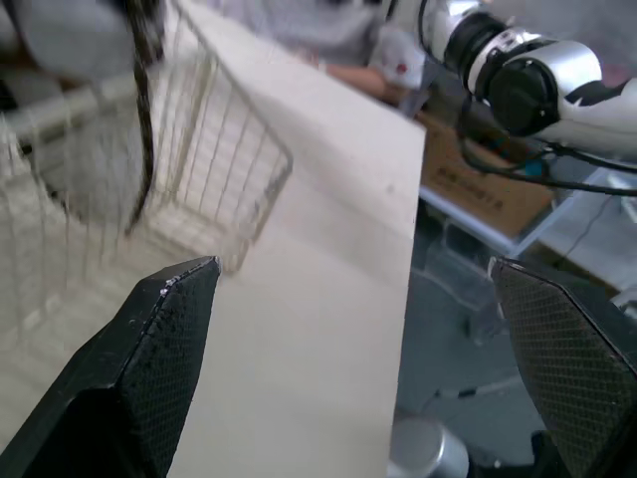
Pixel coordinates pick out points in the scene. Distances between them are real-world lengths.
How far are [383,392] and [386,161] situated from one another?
1.124 feet

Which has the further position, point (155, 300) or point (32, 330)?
point (32, 330)

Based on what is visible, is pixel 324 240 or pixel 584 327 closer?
pixel 584 327

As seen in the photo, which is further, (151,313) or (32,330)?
(32,330)

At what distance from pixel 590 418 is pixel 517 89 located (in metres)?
0.32

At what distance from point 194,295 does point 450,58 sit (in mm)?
388

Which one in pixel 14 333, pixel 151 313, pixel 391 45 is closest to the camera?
pixel 151 313

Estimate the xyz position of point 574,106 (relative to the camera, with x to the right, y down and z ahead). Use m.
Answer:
(0.197, -0.100, 0.305)

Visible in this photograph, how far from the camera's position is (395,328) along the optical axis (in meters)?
0.34

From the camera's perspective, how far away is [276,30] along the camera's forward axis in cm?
87.9

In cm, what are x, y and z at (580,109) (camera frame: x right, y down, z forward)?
(19.9, -9.7, 30.3)

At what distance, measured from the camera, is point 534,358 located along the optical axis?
0.270ft

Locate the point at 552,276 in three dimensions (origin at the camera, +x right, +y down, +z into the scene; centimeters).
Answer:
(4.6, 0.8, 7.9)

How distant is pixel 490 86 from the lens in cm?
35.0

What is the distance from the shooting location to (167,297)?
72mm

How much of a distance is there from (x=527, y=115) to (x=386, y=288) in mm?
190

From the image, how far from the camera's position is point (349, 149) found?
0.53m

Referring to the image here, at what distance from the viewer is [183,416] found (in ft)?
0.25

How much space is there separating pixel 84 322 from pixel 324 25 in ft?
2.78

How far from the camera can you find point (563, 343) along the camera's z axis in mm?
73

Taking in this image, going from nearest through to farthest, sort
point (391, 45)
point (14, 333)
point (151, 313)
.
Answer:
point (151, 313)
point (14, 333)
point (391, 45)

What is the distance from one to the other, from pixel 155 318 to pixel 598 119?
1.126 ft

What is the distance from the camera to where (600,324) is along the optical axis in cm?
6.5
